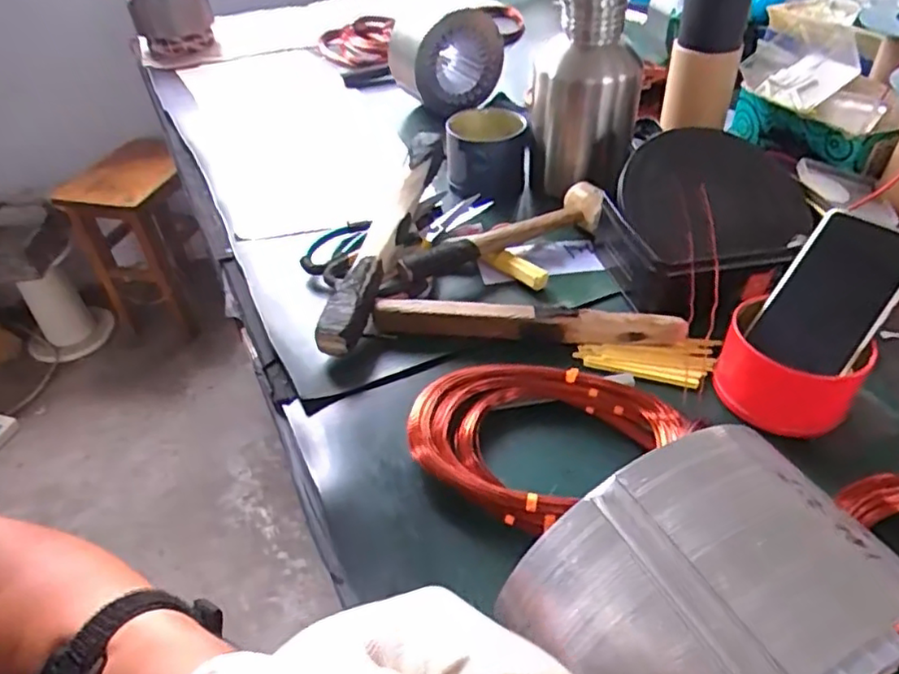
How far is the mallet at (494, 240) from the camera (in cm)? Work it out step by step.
Edges: (404, 280), (603, 194)
True size ≈ 23.1 cm
Size in the image = √((603 − 404)² + (280 − 194)²) = 217 px
Focal length ≈ 640 px
Depth = focal length × true size ÷ size in the image = 640 × 23.1 ÷ 217 = 68.1 cm
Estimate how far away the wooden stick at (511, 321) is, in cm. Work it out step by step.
Edges: (372, 315), (687, 331)
True size ≈ 29.2 cm
Size in the image = √((687 − 372)² + (331 − 315)²) = 315 px
Depth = focal length × true size ÷ size in the image = 640 × 29.2 ÷ 315 = 59.3 cm
